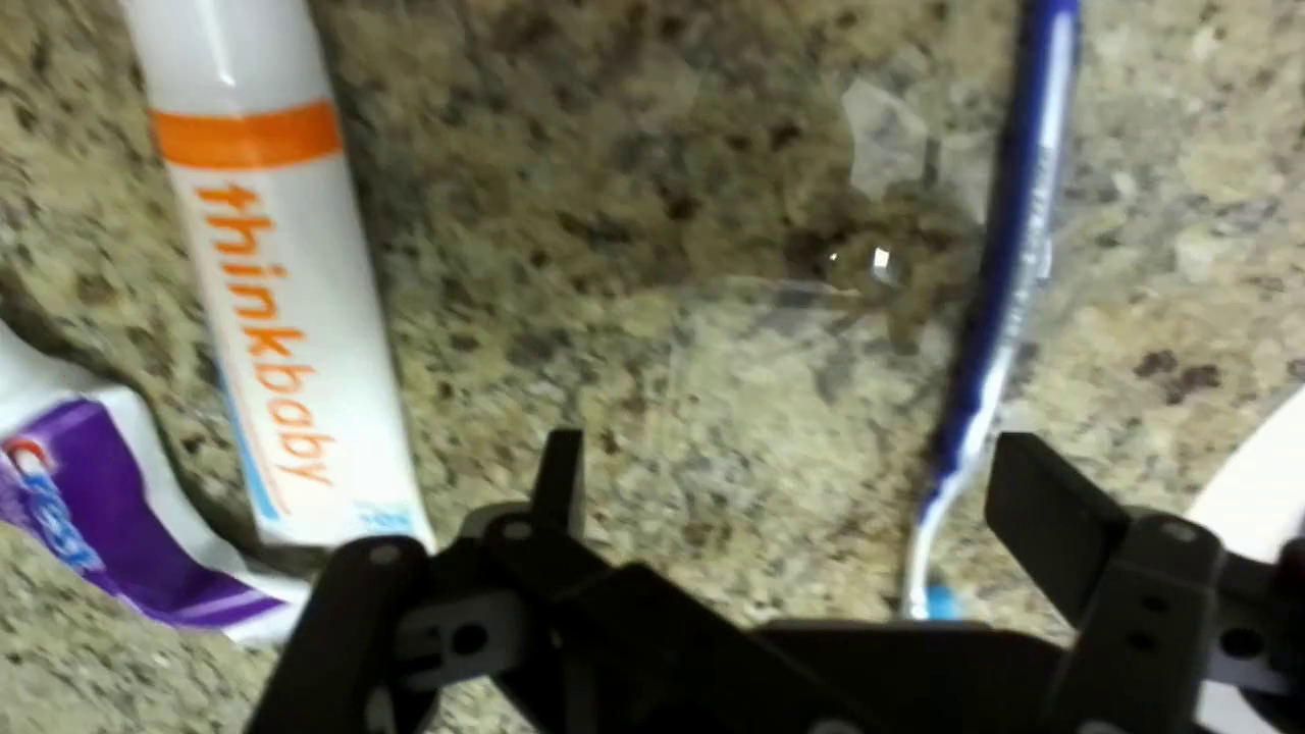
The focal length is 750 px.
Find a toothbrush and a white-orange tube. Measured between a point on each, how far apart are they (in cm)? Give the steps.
Toothbrush: at (1003, 297), depth ≈ 17.7 cm
White-orange tube: at (274, 306), depth ≈ 17.6 cm
Difference in the image plane ≈ 17.2 cm
Depth difference = 17.7 - 17.6 = 0.1 cm
Distance = sqrt(difference in the image plane^2 + depth difference^2) = sqrt(17.2^2 + 0.1^2) = 17.2 cm
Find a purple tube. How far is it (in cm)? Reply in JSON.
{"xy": [112, 509], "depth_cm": 21.2}
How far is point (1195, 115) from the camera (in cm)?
16.4
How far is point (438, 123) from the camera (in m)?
0.178
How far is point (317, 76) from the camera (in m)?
0.162
